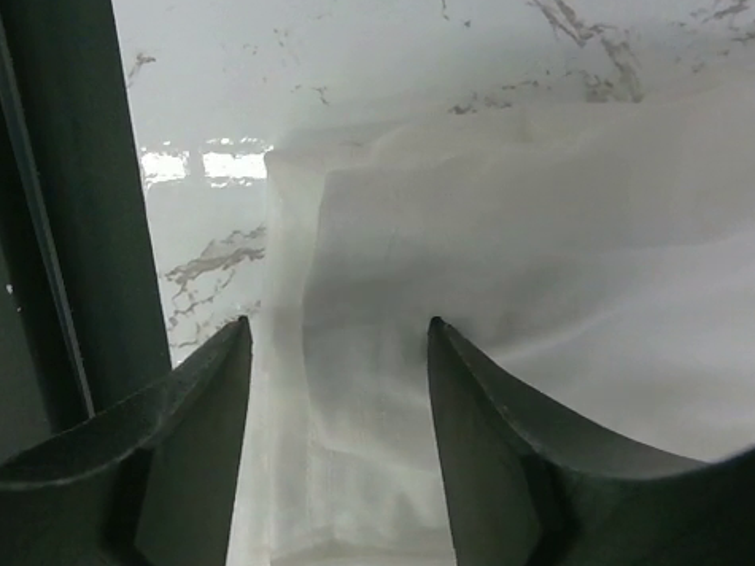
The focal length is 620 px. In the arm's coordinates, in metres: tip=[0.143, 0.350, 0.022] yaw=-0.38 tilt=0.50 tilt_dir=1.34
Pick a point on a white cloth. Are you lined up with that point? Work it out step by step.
White cloth: at (652, 256)
Going straight down, the gripper lands at: (342, 317)
Offset right in the picture ≈ 0.074 m
Offset up in the picture ≈ 0.019 m
Picture right, in the arm's axes = (cos(yaw), sin(yaw)) = (cos(-0.38), sin(-0.38)) = (0.929, -0.371)
Picture up, in the arm's axes = (-sin(yaw), cos(yaw)) = (0.371, 0.929)
Move = offset right · picture right + offset up · picture up = 0.074 · (0.929, -0.371) + 0.019 · (0.371, 0.929) = (0.076, -0.010) m
Goal = tip + move = (0.143, 0.350) + (0.076, -0.010) = (0.219, 0.340) m
Distance to move = √(0.076² + (-0.010)²) = 0.077 m
Lined up (within 0.02 m)? 0.077 ≥ 0.02, so no
